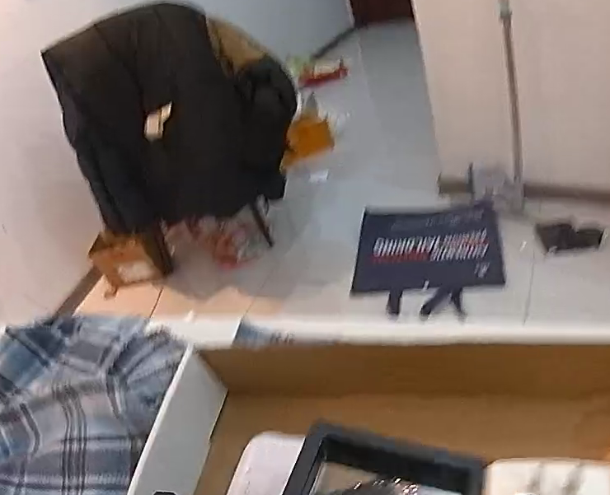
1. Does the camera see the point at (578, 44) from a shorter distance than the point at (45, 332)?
No
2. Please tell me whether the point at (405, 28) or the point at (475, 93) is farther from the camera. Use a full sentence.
In terms of distance to the camera, between the point at (405, 28) and the point at (475, 93) the larger belongs to the point at (405, 28).
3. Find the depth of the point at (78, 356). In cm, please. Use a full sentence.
Seen from the camera, the point at (78, 356) lies at a depth of 32.2 cm.
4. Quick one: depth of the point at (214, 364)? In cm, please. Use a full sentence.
The point at (214, 364) lies at roughly 25.1 cm from the camera.
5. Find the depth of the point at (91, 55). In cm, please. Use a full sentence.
The distance between the camera and the point at (91, 55) comes out to 119.3 cm.
